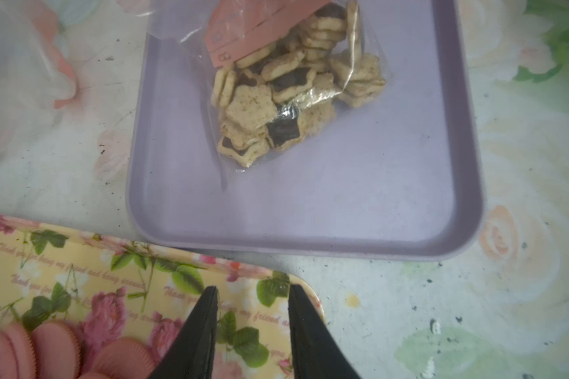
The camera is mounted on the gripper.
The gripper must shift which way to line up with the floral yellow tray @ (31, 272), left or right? Left
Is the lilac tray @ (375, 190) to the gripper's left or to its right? Right
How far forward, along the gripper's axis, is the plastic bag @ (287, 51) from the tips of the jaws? 90 mm
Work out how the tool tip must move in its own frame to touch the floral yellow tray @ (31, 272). 163 mm left, then 45 mm down, then 52 mm forward
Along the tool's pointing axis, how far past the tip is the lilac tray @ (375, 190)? 63 mm
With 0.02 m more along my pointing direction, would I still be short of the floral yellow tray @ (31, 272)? Yep
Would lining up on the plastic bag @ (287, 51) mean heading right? Yep
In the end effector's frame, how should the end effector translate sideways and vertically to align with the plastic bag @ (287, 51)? 19 mm right, then 89 mm up
